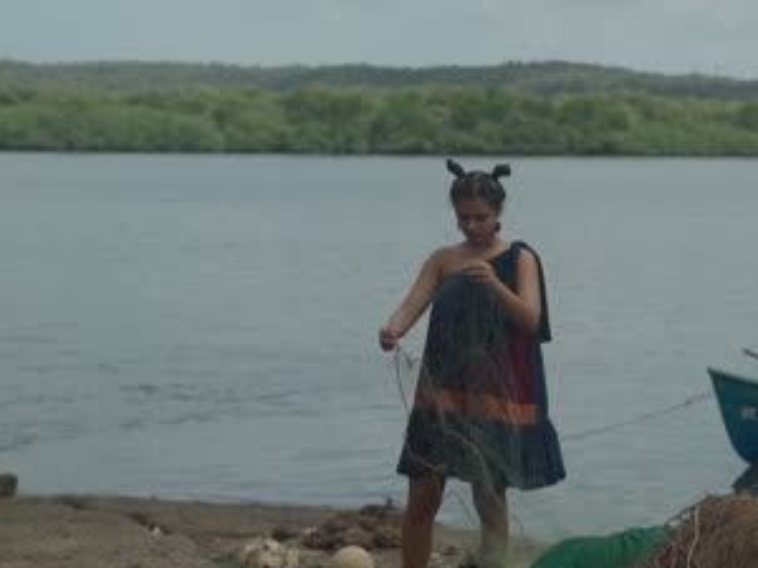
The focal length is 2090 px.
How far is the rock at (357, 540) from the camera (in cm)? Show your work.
Edge pixels: (340, 535), (373, 540)
Physical size: about 16.6 cm
Apparent size = sqrt((373 - 340)^2 + (540 - 535)^2) = 33 px
Depth = focal length * physical size / apparent size = 2090 * 16.6 / 33 = 1051.3 cm
